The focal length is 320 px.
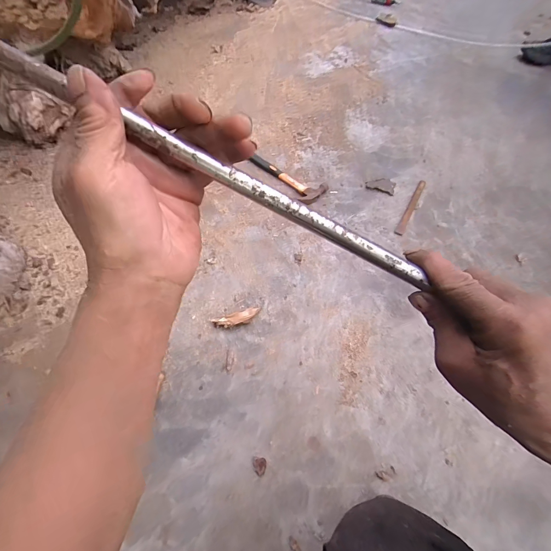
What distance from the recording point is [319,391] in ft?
2.384

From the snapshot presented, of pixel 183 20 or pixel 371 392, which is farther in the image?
pixel 183 20

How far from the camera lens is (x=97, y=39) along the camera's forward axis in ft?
3.779

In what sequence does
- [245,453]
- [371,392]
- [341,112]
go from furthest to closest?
[341,112] > [371,392] > [245,453]

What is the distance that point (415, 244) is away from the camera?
3.075 ft

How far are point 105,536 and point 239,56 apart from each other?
166.3 cm

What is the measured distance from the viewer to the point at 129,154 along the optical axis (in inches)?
8.32

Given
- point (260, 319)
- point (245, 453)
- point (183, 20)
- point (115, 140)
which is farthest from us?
point (183, 20)

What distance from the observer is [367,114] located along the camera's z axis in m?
1.229

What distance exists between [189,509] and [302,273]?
57.6cm

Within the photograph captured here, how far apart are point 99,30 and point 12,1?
23.3 centimetres

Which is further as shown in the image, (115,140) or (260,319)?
(260,319)

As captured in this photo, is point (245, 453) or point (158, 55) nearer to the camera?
point (245, 453)

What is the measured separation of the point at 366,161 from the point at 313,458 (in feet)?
3.019

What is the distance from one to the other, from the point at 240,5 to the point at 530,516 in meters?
2.176

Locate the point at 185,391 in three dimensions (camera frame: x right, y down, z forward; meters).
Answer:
(-0.200, 0.260, 0.717)

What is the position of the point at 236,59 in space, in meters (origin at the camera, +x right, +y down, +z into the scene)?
(-0.171, -0.943, 1.404)

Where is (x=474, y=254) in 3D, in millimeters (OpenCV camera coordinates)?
(581, -62, 937)

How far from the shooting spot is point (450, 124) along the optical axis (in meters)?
1.213

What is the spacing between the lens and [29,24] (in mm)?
985

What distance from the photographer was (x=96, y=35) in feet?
3.709

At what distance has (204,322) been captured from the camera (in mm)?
800

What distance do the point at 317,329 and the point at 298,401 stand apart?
0.174 m
